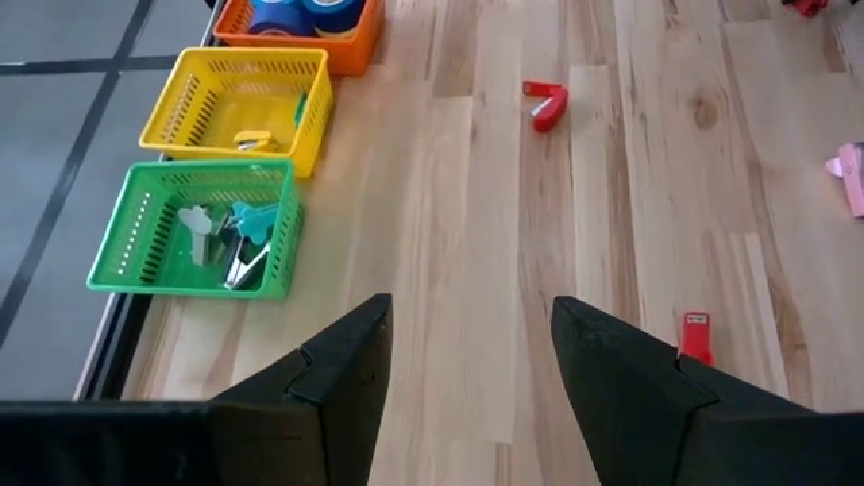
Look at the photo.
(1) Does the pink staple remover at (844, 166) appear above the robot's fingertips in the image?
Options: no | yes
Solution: yes
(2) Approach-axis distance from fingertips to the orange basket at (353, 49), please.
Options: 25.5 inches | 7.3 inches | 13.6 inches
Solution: 13.6 inches
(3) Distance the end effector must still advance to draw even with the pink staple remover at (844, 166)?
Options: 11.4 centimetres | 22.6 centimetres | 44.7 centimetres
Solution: 22.6 centimetres
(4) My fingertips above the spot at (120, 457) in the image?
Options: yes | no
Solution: yes
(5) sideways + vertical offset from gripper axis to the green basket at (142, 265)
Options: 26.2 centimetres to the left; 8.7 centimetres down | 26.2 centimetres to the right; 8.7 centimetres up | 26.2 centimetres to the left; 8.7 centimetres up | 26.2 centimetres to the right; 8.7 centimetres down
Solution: 26.2 centimetres to the left; 8.7 centimetres down
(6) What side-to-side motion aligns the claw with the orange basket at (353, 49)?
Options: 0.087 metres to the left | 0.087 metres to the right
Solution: 0.087 metres to the left
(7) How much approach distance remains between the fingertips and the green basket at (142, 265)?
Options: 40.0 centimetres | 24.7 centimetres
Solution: 24.7 centimetres
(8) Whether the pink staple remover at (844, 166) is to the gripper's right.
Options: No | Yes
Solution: Yes
